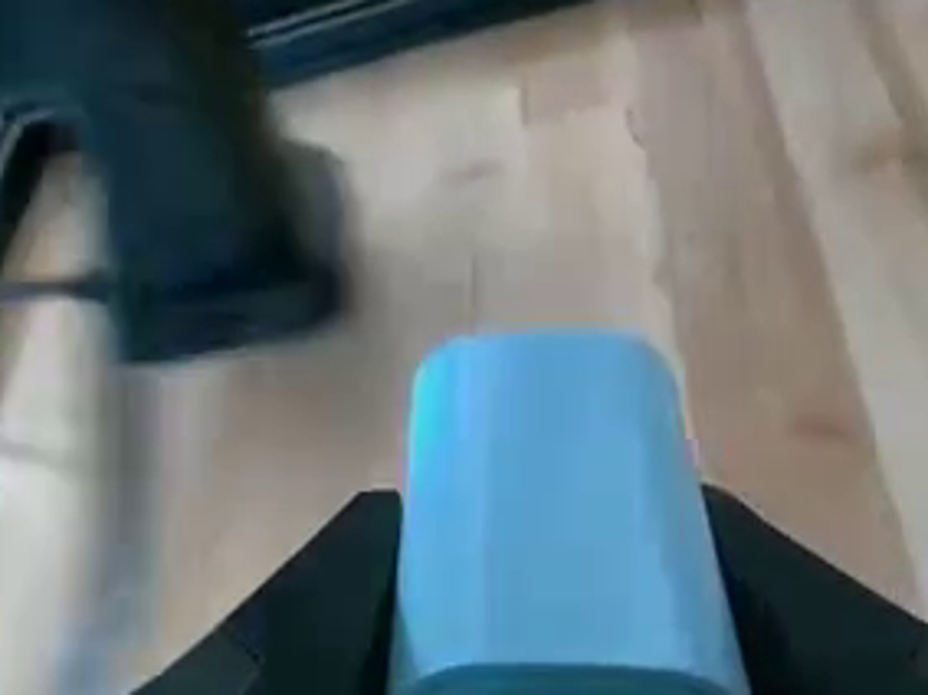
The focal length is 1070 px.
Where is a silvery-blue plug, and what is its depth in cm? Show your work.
Position in the image: (545, 496)
Opposite edges: (393, 632), (734, 638)
Size in pixels = √((734 − 393)² + (638 − 632)²) = 341 px
Physical size ≈ 2.4 cm
Distance = focal length × physical size / size in pixels = 1070 × 2.4 / 341 = 7.5 cm
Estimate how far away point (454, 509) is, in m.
0.083
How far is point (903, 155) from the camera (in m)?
0.318
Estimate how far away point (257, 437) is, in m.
0.339
